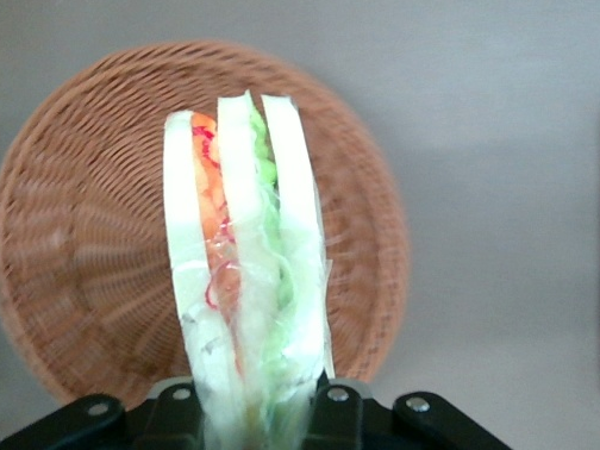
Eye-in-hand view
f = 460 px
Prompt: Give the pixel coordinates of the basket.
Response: (73, 263)

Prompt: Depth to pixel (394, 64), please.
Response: The distance from the camera to pixel (394, 64) is 13.2 in.

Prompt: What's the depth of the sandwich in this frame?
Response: From where the picture was taken, the sandwich is about 5.6 in away.

